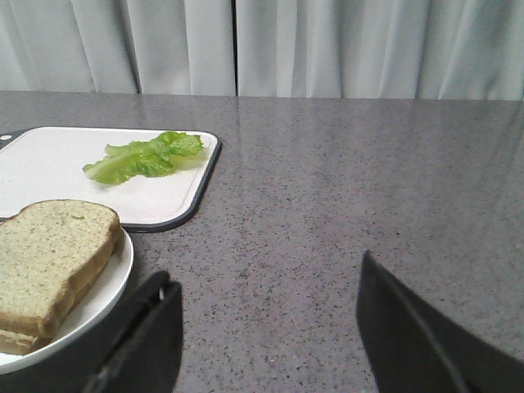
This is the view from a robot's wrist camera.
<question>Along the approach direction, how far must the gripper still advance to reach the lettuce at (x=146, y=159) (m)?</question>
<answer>About 0.40 m.</answer>
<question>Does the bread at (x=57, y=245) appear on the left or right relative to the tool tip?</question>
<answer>Left, judging by the image.</answer>
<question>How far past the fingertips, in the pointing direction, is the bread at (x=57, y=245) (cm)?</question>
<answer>21 cm more.</answer>
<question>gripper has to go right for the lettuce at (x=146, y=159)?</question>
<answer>No</answer>
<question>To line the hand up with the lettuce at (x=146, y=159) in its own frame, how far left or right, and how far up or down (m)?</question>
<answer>The gripper should go 0.15 m left and 0.08 m down.</answer>
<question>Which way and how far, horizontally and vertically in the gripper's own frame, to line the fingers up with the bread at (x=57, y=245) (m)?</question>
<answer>In gripper coordinates, pointing the fingers straight at the bread at (x=57, y=245) calls for a shift of 0.18 m left and 0.10 m down.</answer>
